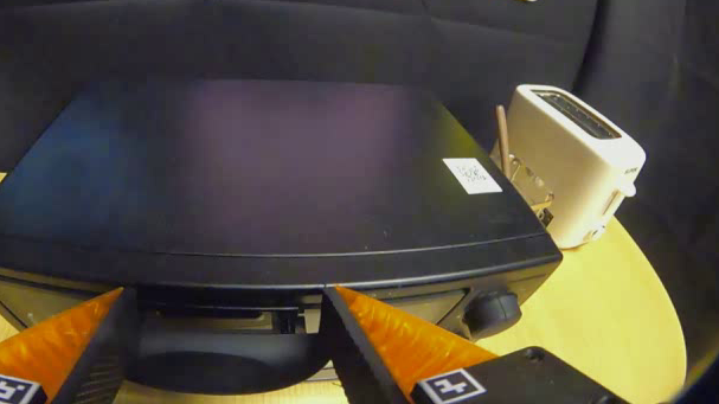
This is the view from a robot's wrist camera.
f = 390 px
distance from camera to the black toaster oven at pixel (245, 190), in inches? 7.6 in
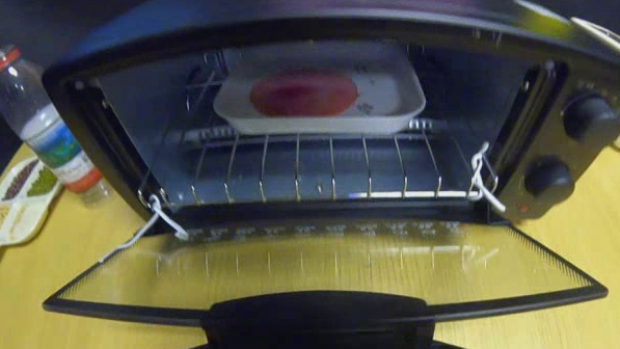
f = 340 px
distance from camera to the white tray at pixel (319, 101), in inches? 11.1 in
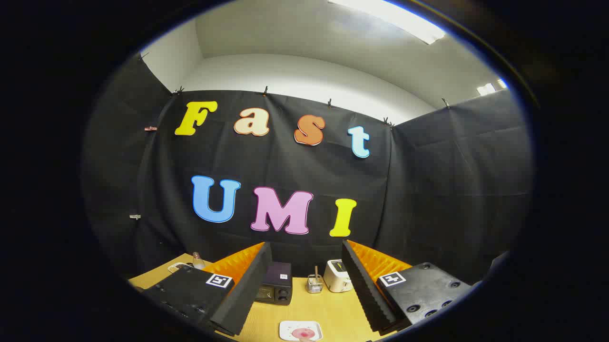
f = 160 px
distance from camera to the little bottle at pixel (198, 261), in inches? 17.8 in
